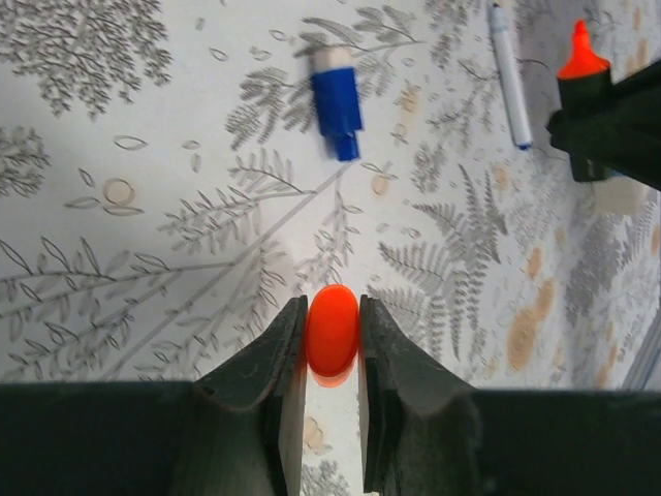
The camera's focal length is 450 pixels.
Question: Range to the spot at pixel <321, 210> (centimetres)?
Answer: About 17.5 cm from the camera.

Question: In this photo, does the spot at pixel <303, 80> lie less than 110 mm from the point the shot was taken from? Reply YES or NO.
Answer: NO.

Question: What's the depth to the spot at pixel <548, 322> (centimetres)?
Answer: The depth is 34.3 cm.

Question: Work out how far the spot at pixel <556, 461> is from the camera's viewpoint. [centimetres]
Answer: It's about 3.0 cm away.

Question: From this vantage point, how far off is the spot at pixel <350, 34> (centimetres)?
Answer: 17.4 cm or so.

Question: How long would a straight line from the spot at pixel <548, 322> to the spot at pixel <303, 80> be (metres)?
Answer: About 0.284 m apart.

